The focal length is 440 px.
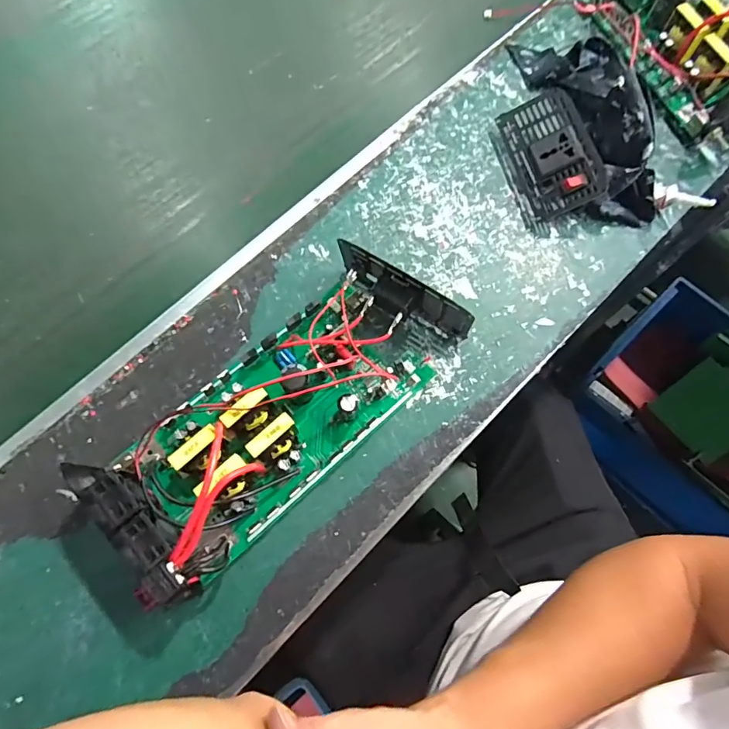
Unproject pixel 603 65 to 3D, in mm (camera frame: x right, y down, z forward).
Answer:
(266, -330, 505)

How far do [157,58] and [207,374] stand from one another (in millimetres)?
629

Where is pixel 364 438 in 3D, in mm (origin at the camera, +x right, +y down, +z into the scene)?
(1, 66, 388)

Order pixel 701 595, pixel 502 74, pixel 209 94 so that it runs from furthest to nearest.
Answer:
1. pixel 209 94
2. pixel 502 74
3. pixel 701 595

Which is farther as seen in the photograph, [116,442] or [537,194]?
[537,194]

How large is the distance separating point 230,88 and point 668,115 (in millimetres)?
680

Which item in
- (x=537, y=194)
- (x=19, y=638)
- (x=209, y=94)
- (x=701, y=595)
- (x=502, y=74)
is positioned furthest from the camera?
(x=209, y=94)

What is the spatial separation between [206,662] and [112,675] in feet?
0.236

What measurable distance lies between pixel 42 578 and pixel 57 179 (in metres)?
0.604

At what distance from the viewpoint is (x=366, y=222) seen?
455 mm

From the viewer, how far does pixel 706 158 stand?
0.475 m

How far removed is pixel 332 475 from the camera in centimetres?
37.8

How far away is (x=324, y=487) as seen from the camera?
37.5cm

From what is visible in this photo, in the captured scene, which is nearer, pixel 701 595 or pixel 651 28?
pixel 701 595

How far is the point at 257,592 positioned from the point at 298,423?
0.140m

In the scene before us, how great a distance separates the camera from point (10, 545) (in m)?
0.364

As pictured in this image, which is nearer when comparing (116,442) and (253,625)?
(253,625)

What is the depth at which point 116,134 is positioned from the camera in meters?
0.741

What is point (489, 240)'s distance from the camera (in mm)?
448

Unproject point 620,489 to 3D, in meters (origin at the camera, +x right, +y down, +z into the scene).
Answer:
(0.607, 0.300, 1.024)

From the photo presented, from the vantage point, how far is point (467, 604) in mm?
471

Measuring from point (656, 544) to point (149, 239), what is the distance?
0.860 metres

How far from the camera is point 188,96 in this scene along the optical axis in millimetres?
785
